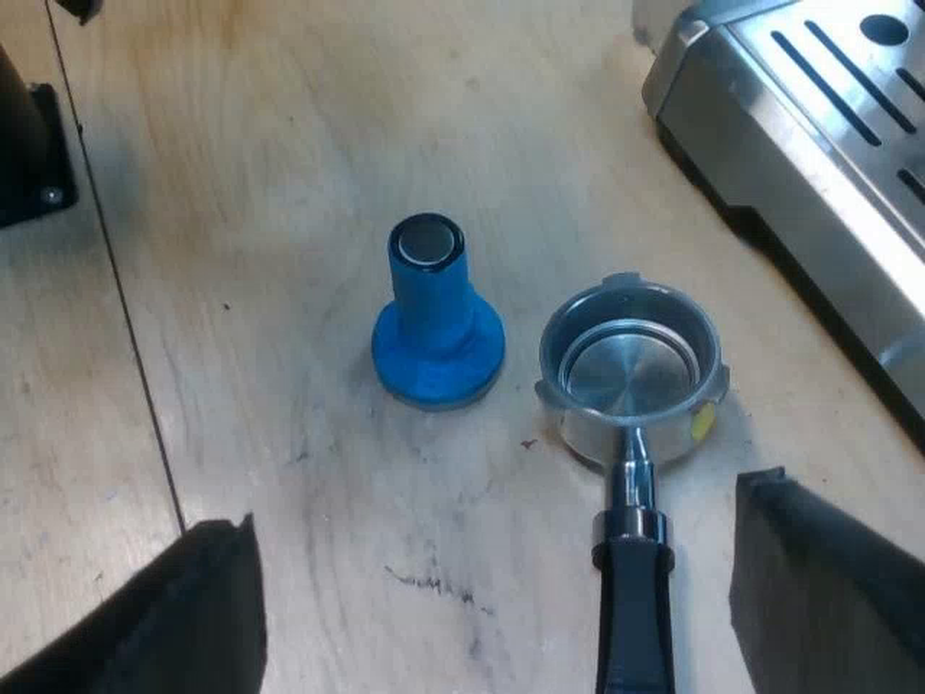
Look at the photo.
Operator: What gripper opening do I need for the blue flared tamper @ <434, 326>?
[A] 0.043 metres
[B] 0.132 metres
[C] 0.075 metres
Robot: A
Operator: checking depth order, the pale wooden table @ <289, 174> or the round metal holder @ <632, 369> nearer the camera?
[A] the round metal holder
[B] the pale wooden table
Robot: A
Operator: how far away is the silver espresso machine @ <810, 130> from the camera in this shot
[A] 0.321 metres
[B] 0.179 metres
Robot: A
